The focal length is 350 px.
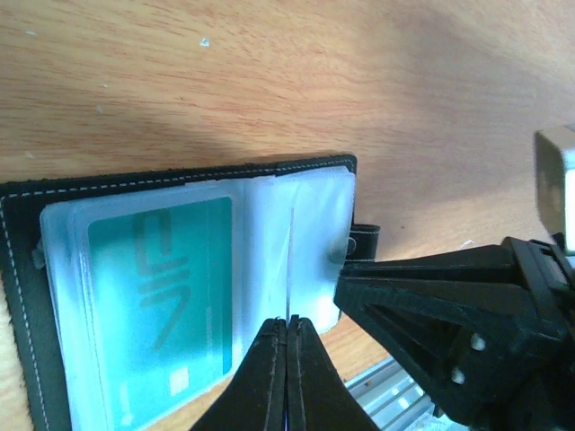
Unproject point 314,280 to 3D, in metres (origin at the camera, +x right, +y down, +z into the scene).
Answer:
(0.016, 0.035, 0.181)

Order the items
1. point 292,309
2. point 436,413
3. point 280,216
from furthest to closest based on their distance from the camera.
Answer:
point 436,413 > point 292,309 > point 280,216

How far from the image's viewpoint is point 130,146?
4.66 inches

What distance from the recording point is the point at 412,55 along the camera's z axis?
20.5 cm

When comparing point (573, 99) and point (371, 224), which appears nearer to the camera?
point (371, 224)

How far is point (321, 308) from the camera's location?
192 mm

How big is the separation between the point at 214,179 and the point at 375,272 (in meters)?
0.091

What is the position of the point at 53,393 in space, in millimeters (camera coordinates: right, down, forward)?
(-77, 60, 116)

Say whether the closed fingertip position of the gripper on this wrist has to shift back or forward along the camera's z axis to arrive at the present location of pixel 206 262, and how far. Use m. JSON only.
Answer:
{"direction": "forward", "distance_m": 0.042}

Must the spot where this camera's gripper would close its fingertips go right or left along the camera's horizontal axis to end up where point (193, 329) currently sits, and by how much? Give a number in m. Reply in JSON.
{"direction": "left", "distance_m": 0.037}

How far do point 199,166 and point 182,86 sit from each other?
0.098ft

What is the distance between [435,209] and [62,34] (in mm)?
255

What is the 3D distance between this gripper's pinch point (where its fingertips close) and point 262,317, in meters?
0.074

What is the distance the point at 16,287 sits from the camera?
0.340 ft

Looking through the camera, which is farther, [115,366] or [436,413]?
[436,413]

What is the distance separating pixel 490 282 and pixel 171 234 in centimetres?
14.2

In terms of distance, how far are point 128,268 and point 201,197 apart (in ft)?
0.114

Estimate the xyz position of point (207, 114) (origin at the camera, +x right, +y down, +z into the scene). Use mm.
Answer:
(-29, -37, 133)

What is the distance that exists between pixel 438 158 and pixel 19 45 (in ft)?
0.806

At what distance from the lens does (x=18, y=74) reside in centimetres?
9.5

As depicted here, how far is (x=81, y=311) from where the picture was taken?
0.359 ft

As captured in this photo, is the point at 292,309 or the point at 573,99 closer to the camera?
the point at 292,309

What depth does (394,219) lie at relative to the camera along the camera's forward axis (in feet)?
0.783

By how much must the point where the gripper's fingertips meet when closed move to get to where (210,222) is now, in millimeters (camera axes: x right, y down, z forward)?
(-29, -30, 39)

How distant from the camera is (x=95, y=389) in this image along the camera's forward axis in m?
0.119

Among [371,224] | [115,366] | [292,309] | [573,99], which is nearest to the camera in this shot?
[115,366]

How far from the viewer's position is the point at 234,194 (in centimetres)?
14.0
